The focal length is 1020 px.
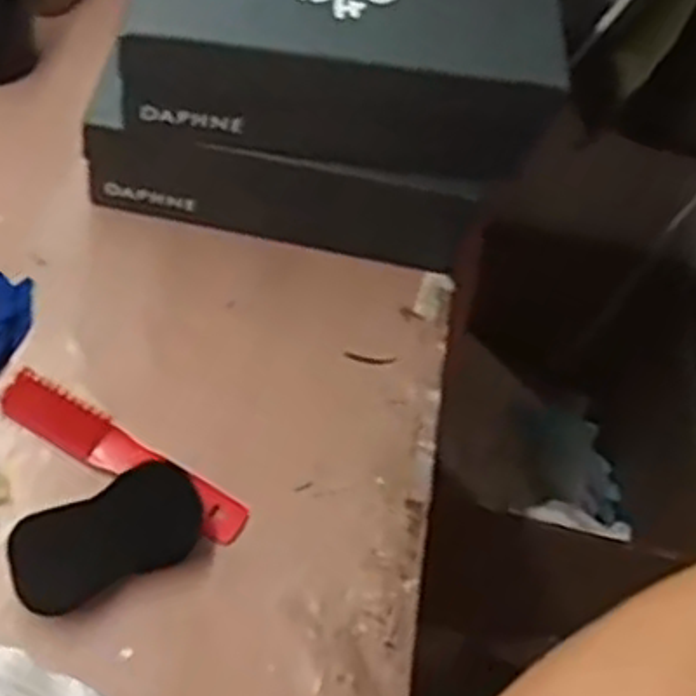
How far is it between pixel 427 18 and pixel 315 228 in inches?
7.09

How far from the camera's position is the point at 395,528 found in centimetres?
70.6

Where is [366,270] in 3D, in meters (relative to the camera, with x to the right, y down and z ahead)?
(0.011, -0.061, 0.826)

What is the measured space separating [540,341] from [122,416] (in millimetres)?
781

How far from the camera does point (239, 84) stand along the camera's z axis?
694 millimetres

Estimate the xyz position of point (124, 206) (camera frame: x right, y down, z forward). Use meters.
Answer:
(-0.181, -0.114, 0.808)

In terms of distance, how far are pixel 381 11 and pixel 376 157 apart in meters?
0.100

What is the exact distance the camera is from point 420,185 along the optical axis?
0.766 m

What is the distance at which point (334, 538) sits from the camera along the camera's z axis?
69.3 cm

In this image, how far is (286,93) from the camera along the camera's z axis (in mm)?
700

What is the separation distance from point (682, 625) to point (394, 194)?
1.473 ft

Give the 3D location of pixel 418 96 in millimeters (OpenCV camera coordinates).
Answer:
(44, -168, 700)

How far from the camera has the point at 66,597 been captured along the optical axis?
2.076 ft

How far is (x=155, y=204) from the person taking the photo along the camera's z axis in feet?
2.643

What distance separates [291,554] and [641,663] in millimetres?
332

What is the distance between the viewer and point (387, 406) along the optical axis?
764mm

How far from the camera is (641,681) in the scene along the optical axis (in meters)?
0.377

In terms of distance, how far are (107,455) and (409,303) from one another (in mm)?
267
